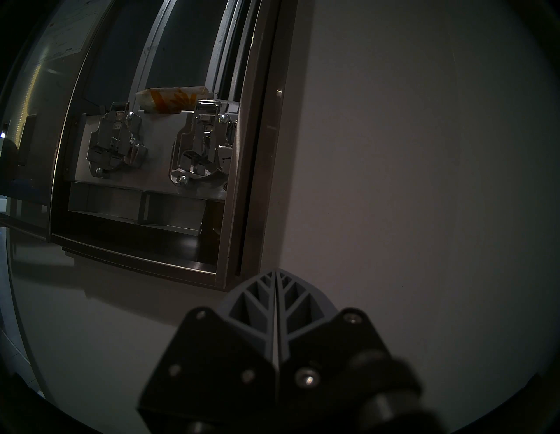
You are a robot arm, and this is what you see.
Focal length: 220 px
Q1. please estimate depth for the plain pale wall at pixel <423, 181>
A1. 0.254 meters

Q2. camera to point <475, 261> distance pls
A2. 0.250 meters

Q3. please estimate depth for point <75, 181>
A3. 0.255 meters

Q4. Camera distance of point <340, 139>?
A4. 0.261 meters

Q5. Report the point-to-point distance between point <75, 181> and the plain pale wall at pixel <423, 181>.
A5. 0.471 meters

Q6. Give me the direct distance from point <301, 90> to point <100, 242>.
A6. 0.323 meters

